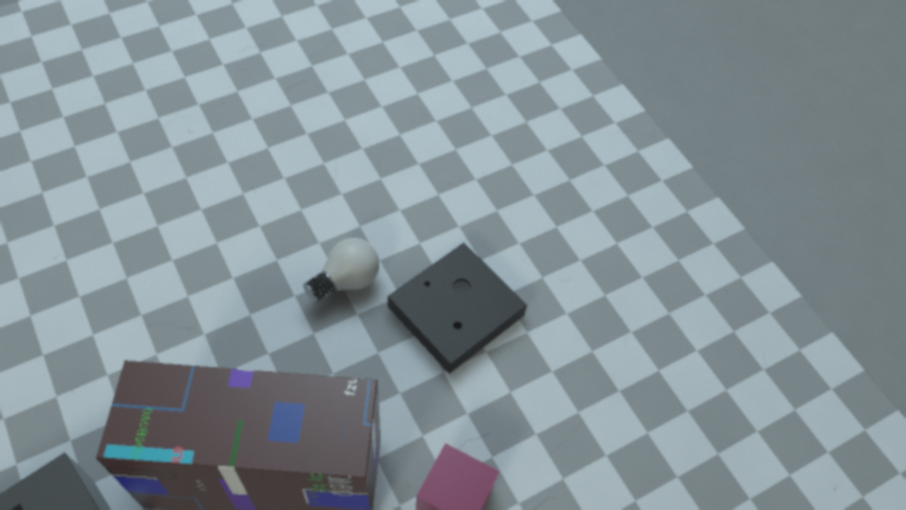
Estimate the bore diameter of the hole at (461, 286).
About 0.5 inches
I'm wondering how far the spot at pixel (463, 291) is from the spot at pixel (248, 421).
About 7.8 inches
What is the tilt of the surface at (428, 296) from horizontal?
About 0°
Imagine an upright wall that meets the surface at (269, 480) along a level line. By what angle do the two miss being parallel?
About 0°
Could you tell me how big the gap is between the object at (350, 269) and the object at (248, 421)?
About 3.5 inches
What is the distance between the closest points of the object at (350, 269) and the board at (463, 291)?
About 0.6 inches
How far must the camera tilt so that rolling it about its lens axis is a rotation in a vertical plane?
About 58°
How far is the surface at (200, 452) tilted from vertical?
About 90°
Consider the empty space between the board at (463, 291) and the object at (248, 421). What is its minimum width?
About 2.5 inches
